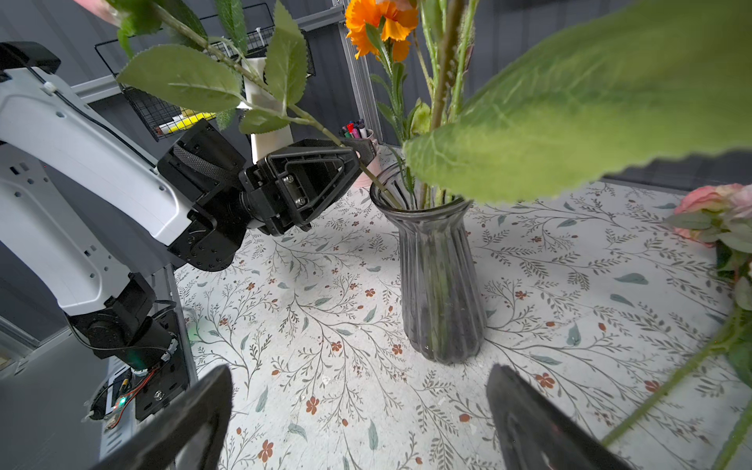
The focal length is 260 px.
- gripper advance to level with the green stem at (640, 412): 86 millimeters.
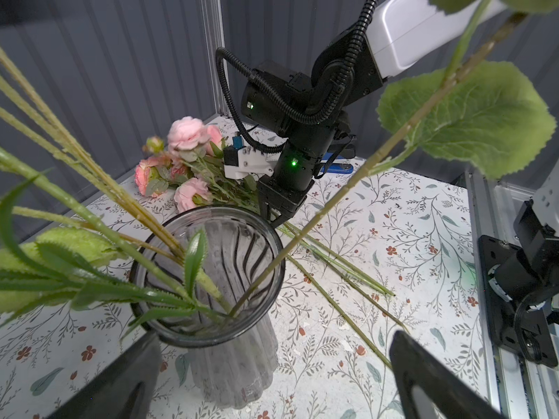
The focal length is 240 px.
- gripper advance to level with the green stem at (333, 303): 192 millimeters.
